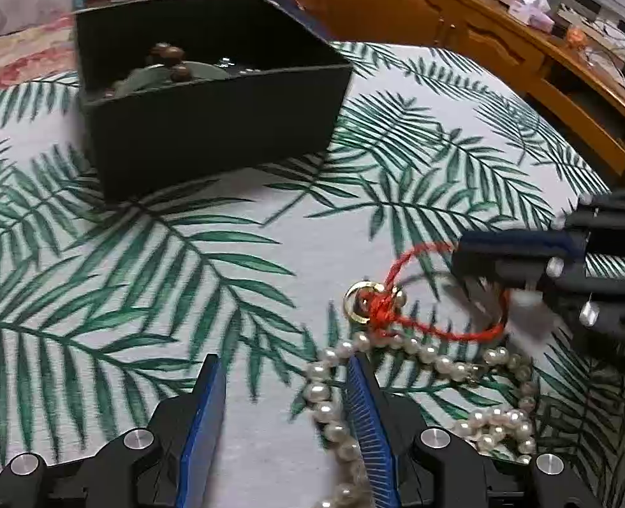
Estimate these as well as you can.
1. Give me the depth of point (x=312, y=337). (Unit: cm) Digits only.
15.1
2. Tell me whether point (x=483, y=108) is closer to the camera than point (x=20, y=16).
yes
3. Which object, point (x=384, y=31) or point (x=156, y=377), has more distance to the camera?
point (x=384, y=31)
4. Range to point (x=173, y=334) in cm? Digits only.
13.9
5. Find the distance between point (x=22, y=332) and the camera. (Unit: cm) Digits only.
12.2
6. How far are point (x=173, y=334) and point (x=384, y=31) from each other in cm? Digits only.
170.2
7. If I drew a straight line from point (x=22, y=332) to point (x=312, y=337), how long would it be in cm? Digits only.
11.8
